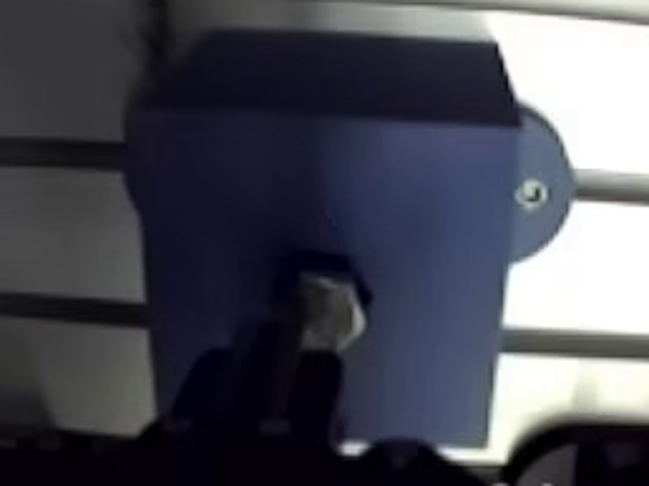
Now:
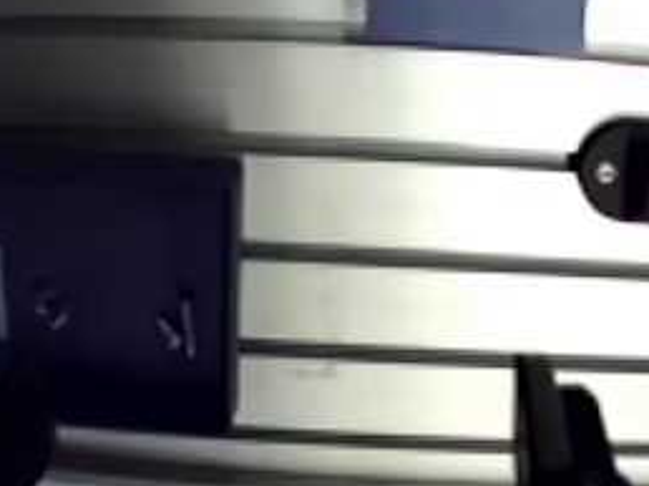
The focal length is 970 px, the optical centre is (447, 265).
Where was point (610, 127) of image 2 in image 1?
[553, 438]
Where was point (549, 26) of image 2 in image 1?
[430, 413]
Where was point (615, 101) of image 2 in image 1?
[560, 401]
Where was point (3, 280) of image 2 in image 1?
out of view
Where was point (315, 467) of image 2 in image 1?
out of view
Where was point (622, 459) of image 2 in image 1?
out of view
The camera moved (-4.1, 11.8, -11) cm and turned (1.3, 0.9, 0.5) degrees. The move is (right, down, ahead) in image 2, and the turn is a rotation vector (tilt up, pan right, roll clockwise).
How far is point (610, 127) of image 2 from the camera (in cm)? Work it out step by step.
Match in image 1: (553, 438)
Lens distortion: small
With the camera's turn undone = (553, 438) rotated by (-1.3, -0.9, -0.5) degrees = (540, 460)
Shift in y = 460 - 127 = 333 px
Pixels from centre = 460 - 265 = 195 px
Depth = (focal length * move down - pixels from centre * move ahead) / shift = (970 * 11.8 - 195 * (-11)) / 333 = (11446 - (-2145)) / 333 = 13591 / 333 = 40.8 cm
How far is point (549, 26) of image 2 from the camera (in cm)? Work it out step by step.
Match in image 1: (430, 413)
Lens distortion: small
With the camera's turn undone = (430, 413) rotated by (-1.3, -0.9, -0.5) degrees = (416, 436)
Shift in y = 436 - 26 = 410 px
Pixels from centre = 436 - 265 = 171 px
Depth = (focal length * move down - pixels from centre * move ahead) / shift = (970 * 11.8 - 171 * (-11)) / 410 = (11446 - (-1881)) / 410 = 13327 / 410 = 32.5 cm
